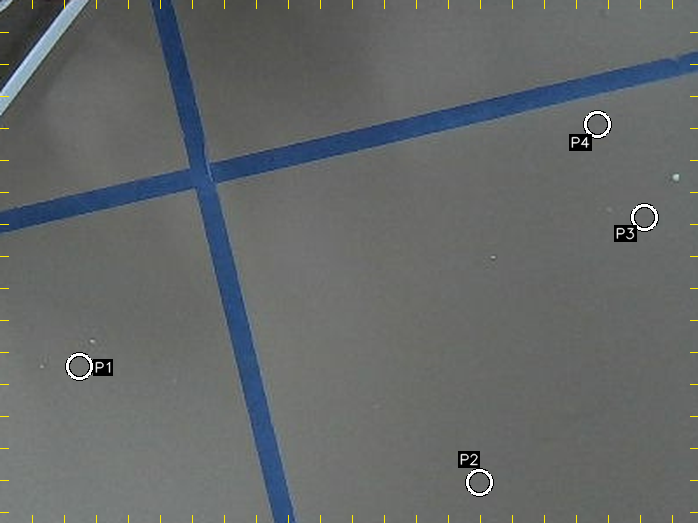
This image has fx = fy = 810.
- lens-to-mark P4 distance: 0.395 m
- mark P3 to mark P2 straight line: 0.150 m
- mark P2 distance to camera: 0.392 m
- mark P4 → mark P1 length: 0.271 m
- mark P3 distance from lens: 0.398 m
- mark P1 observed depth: 0.371 m
